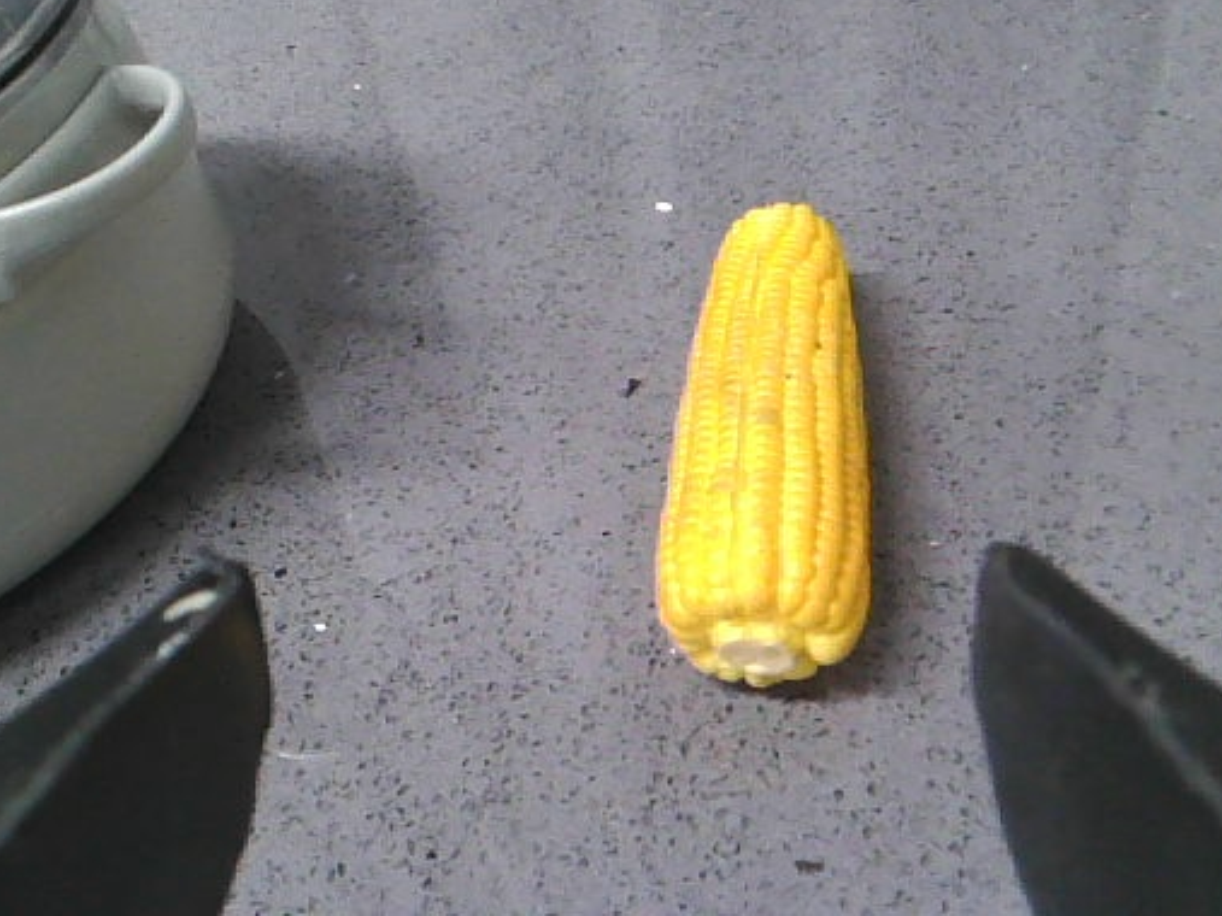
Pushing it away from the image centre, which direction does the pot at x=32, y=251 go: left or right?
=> Left
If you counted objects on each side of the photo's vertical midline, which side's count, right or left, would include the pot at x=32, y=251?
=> Left
